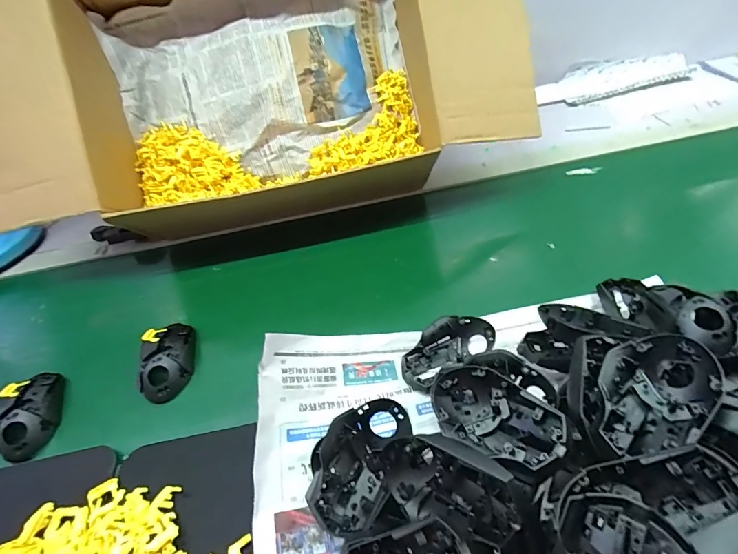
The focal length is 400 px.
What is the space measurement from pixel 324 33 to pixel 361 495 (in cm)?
71.3

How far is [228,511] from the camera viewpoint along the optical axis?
0.386 metres

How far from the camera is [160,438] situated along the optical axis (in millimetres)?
468

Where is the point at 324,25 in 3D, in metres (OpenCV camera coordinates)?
(-0.078, -0.442, 0.696)

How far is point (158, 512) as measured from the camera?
1.286 feet

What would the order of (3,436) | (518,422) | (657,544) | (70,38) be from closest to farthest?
(657,544) → (518,422) → (3,436) → (70,38)

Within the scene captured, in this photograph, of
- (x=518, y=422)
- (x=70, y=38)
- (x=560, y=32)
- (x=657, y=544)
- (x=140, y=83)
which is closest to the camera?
(x=657, y=544)

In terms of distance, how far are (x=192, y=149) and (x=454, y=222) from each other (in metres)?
0.457

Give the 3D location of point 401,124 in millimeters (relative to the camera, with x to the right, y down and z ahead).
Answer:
(56, -268, 695)

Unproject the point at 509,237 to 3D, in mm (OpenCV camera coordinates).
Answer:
(232, -65, 651)

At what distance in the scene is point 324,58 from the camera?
686mm

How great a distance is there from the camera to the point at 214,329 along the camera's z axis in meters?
0.592

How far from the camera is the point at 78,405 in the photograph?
1.716 ft

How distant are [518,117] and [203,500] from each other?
659 mm

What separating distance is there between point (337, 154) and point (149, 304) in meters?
0.399

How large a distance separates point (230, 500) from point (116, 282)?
0.453 meters

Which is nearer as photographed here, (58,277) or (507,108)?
(507,108)

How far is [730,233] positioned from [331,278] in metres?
1.121

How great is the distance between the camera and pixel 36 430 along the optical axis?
0.475m

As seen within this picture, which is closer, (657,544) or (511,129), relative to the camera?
(657,544)

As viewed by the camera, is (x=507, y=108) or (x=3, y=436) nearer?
(x=3, y=436)

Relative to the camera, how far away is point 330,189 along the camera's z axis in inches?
23.99

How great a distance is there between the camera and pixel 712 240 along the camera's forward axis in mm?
1081
